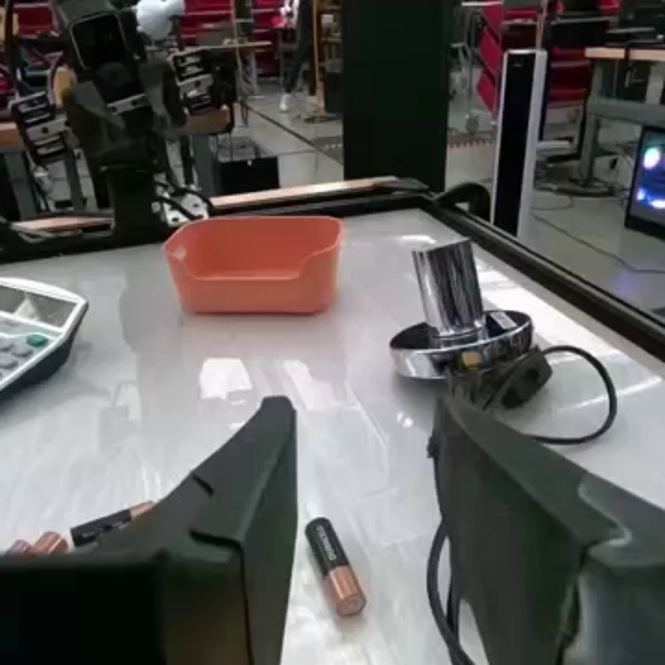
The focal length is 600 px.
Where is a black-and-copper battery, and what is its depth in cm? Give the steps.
Pixel: (340, 580)
Endpoints: (312, 521), (356, 614)
Span in the image = sqrt((356 - 312)^2 + (614 - 521)^2) = 103 px
Physical span: about 4.8 cm
Depth = focal length * physical span / span in the image = 600 * 4.8 / 103 = 28.0 cm
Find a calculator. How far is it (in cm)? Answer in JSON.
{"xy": [0, 350], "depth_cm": 47.7}
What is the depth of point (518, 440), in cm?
8.6
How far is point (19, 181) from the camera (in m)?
2.189
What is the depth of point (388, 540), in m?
0.301
